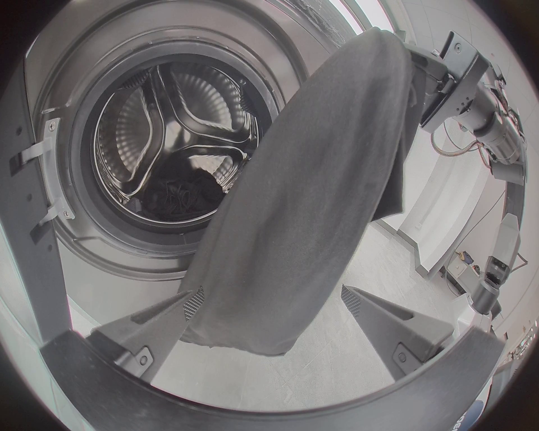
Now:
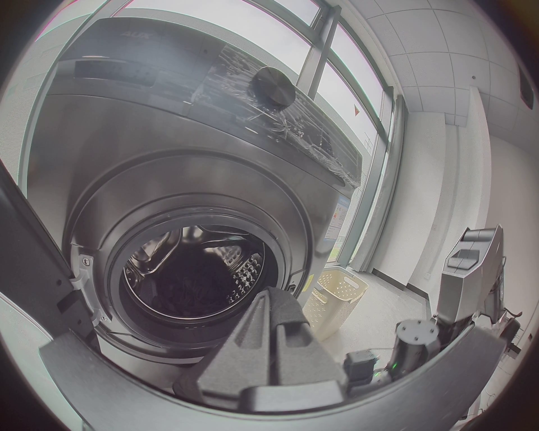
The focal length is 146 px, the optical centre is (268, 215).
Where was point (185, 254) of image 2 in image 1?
[170, 163]
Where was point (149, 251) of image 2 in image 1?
[131, 166]
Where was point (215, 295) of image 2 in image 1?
[205, 203]
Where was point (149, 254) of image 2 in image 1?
[132, 171]
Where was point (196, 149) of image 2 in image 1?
out of view
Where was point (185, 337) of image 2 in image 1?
[167, 241]
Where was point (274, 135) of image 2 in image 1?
out of view
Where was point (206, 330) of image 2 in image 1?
[192, 232]
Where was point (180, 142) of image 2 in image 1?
out of view
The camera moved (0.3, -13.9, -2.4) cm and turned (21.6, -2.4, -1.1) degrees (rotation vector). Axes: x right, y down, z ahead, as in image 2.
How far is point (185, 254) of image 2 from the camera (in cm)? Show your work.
In image 1: (170, 163)
Lens distortion: too large to triangulate
Depth ≈ 42.7 cm
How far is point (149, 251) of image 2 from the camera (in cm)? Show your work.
In image 1: (131, 166)
Lens distortion: too large to triangulate
Depth ≈ 38.2 cm
